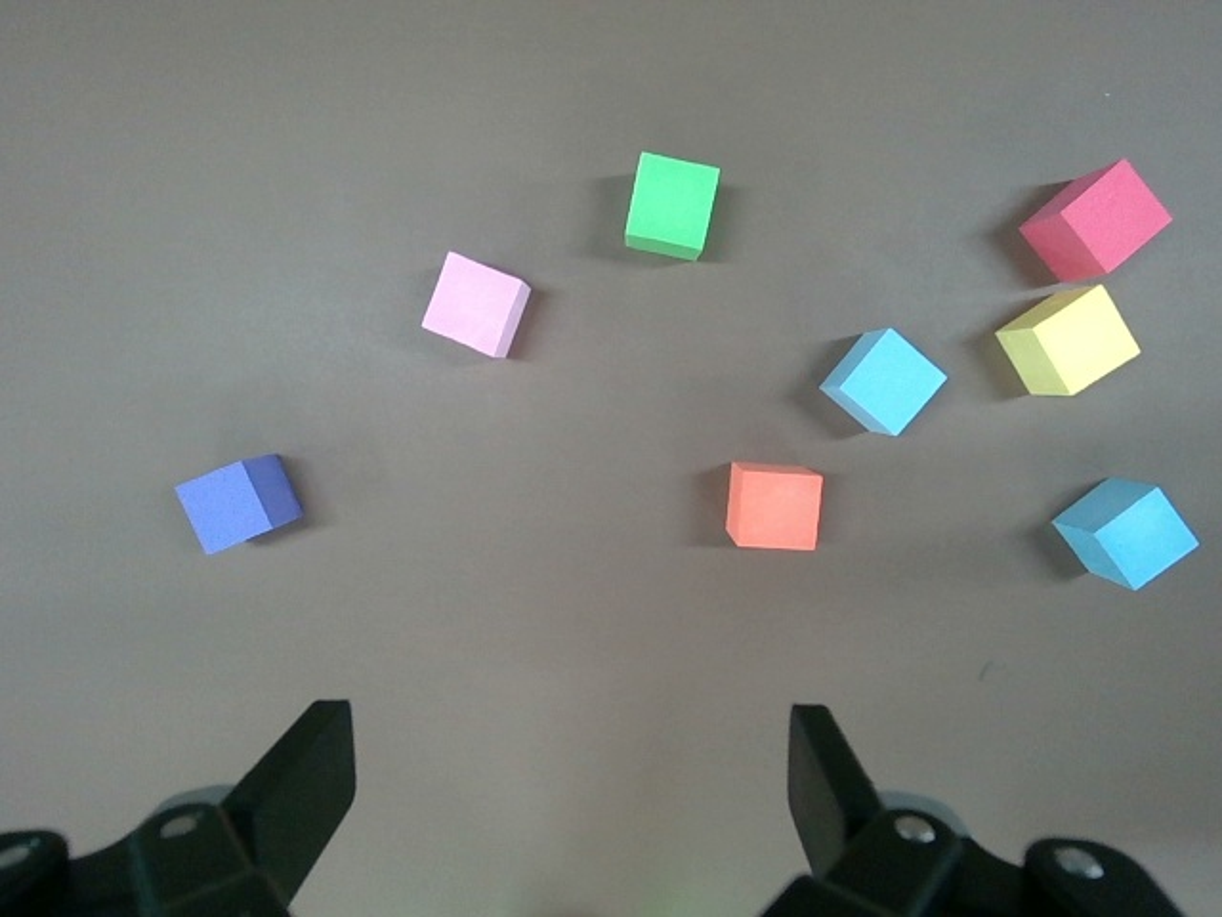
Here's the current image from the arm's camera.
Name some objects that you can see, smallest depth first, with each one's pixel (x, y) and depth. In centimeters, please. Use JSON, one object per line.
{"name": "light pink cube", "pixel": [1098, 220], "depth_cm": 55.0}
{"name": "green cube", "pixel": [671, 203], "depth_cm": 55.3}
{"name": "yellow cube", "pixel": [1070, 341], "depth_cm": 56.1}
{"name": "light pink cube", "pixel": [478, 306], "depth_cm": 56.6}
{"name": "light blue cube", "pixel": [883, 381], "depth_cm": 56.7}
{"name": "orange cube", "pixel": [770, 505], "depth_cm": 58.0}
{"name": "light blue cube", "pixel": [1125, 533], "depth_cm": 58.2}
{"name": "light blue cube", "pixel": [241, 501], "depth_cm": 58.8}

